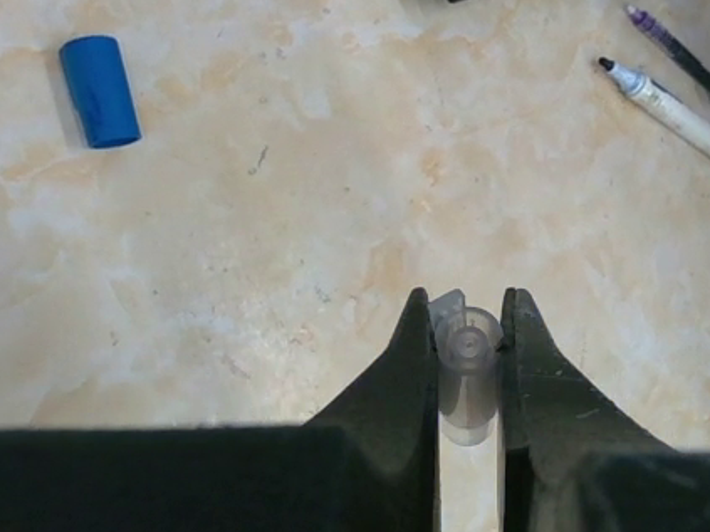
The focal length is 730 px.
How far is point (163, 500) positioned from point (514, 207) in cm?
29.1

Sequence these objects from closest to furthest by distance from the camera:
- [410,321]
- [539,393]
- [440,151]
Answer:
[539,393] → [410,321] → [440,151]

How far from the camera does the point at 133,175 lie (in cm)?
23.7

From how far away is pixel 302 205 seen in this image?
263mm

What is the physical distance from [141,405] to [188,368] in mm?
17

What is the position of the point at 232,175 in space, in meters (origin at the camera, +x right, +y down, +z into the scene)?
(-0.040, -0.031, 0.252)

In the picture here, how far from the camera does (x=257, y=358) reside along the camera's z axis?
250 millimetres

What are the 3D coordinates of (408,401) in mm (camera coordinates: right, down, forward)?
(7, 17, 91)

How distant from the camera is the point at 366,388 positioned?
0.097m

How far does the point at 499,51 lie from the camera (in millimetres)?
318

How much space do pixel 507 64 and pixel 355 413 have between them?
26.6 cm

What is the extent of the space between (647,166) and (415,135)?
0.148 m

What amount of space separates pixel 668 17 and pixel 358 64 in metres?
0.220

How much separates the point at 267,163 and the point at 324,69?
4.5 centimetres

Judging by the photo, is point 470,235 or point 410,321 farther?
point 470,235

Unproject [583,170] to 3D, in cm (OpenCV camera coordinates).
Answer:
(11.0, -4.6, 33.7)

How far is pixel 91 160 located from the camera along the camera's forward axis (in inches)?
9.09

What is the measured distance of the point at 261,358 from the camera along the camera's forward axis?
25.1 centimetres

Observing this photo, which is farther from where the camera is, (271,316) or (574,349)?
(574,349)

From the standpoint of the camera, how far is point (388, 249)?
0.279m

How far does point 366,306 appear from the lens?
0.272 meters

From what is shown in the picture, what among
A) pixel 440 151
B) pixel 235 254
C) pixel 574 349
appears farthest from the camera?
pixel 574 349

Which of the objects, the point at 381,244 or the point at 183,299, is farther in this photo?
the point at 381,244
